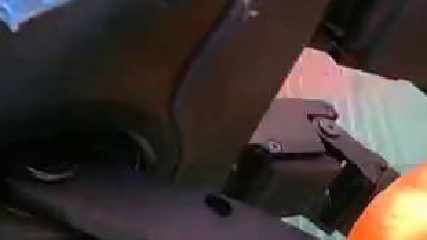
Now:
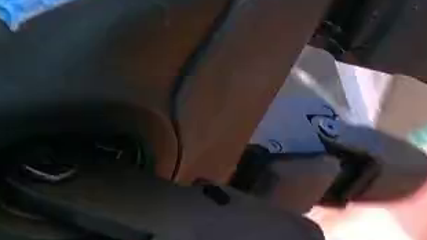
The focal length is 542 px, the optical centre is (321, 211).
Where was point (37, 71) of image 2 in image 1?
on the gripper
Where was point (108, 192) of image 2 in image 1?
on the gripper
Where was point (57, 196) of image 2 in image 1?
on the gripper
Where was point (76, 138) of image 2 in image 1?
on the gripper
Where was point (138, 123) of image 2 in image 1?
on the gripper
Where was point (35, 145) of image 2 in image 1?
on the gripper
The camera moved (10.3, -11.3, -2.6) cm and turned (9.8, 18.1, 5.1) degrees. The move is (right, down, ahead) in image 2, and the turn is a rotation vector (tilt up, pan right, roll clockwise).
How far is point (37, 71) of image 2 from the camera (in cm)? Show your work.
Same point in image 1: it moves with the camera, so can't triangulate
Estimated depth: about 5.2 cm
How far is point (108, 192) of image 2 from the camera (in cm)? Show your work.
Same point in image 1: it moves with the camera, so can't triangulate
Estimated depth: about 6.1 cm
